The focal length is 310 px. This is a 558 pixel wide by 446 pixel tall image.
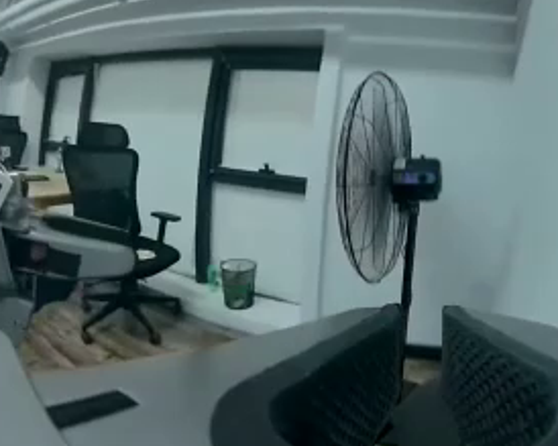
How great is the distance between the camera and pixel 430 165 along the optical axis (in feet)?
3.149

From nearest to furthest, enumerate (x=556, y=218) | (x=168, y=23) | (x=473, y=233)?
(x=556, y=218), (x=473, y=233), (x=168, y=23)

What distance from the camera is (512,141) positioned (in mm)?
1081

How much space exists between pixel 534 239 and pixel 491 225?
1.793 feet

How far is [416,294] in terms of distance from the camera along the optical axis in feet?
4.929

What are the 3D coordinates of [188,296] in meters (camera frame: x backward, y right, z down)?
(-2.254, -0.616, 0.487)

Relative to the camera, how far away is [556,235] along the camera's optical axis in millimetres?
582

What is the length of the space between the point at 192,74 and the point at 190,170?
69.2 cm

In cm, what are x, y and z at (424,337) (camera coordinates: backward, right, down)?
(-152.5, 71.9, 64.5)

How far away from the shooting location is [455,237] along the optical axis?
135.4cm

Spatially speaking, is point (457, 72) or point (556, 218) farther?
point (457, 72)

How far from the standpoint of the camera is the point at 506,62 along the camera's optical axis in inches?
42.35

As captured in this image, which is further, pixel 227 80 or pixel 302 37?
pixel 227 80

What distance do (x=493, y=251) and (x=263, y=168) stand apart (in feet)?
4.905

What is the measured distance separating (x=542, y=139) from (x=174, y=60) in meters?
2.559

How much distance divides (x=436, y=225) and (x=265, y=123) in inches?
50.28

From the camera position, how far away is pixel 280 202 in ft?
6.755

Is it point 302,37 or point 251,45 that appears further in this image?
point 251,45

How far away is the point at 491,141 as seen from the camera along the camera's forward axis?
1189 mm

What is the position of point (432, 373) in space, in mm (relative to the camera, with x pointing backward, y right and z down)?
(-1425, 709, 815)

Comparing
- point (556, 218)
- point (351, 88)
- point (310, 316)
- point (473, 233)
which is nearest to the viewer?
point (556, 218)

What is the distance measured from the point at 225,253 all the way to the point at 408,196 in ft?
5.229

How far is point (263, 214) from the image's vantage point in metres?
2.136
